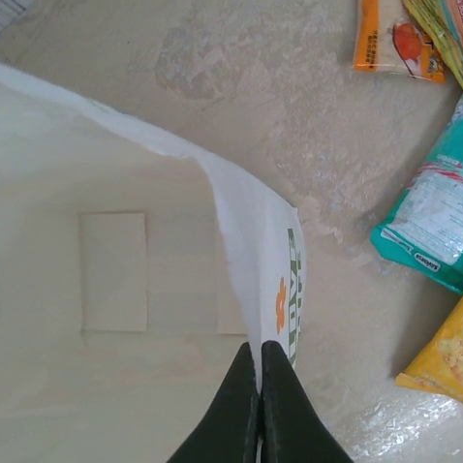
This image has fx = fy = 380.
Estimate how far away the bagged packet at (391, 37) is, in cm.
30.7
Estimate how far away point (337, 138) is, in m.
0.323
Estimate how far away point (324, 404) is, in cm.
32.7
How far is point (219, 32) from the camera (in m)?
0.336
